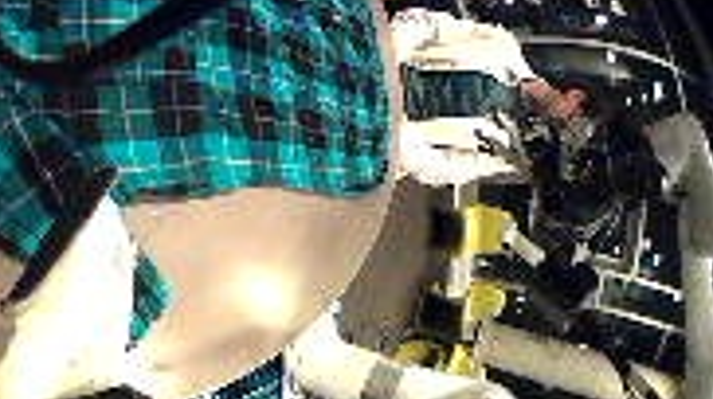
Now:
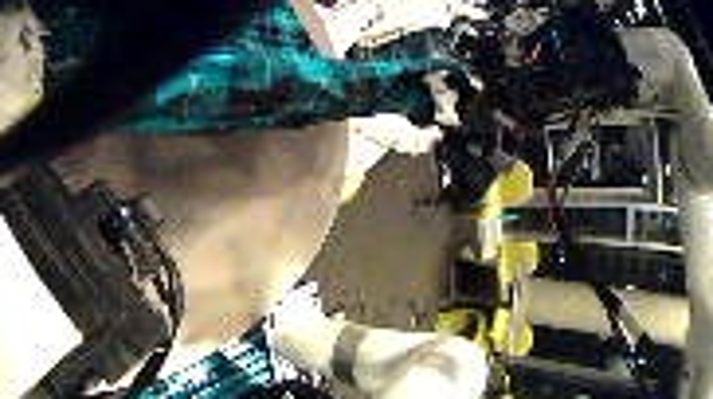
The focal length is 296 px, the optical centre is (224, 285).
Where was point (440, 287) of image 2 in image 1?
[406, 318]
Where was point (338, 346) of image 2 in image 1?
[370, 381]
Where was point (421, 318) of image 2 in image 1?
[384, 347]
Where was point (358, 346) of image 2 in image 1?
[393, 384]
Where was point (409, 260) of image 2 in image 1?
[383, 287]
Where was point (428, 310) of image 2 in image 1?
[392, 340]
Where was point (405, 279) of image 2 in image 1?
[377, 307]
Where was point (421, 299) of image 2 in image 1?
[389, 328]
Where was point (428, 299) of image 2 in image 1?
[395, 328]
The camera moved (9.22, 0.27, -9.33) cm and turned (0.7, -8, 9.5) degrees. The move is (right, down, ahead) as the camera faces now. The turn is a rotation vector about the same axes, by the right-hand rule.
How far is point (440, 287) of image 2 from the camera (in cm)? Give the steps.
Same point in image 1: (406, 318)
Lens distortion: too large to triangulate
Depth ≈ 233.5 cm
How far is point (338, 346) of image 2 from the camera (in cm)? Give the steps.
Same point in image 1: (370, 381)
Lens distortion: too large to triangulate
Depth ≈ 41.2 cm
